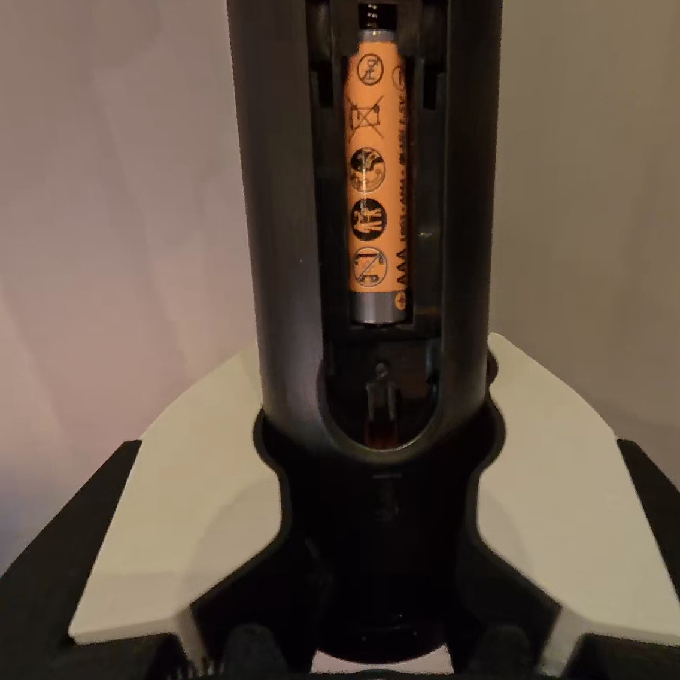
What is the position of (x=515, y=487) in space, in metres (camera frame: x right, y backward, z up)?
(0.029, -0.076, -0.025)

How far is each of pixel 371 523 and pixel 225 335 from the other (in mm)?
101

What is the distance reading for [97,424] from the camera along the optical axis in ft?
0.599

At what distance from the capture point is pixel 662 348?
163 mm

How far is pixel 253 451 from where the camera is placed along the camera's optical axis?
0.088 metres

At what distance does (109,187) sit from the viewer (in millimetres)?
159

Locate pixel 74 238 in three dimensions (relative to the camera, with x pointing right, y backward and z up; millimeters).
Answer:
(-83, -164, 30)

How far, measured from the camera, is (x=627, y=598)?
5.8cm

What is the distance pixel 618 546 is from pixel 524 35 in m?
0.138

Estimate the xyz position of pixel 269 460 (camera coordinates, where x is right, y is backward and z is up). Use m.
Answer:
(-0.013, -0.087, -0.023)

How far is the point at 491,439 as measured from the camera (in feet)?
0.301

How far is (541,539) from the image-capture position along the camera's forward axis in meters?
0.067

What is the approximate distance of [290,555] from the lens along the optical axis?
0.072 metres

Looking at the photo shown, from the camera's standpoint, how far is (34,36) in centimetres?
14.8
